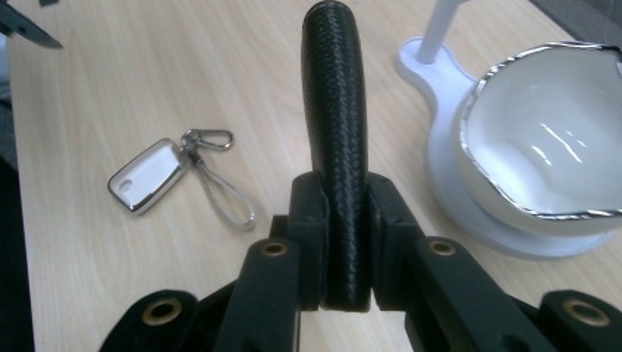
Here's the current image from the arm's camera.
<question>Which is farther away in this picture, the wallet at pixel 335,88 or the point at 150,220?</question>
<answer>the point at 150,220</answer>
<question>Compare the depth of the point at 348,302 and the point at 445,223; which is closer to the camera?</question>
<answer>the point at 348,302</answer>
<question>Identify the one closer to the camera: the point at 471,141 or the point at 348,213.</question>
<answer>the point at 348,213</answer>
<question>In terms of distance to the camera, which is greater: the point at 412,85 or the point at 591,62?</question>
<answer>the point at 412,85</answer>
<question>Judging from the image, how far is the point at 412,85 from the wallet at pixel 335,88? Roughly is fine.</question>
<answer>~267 millimeters</answer>
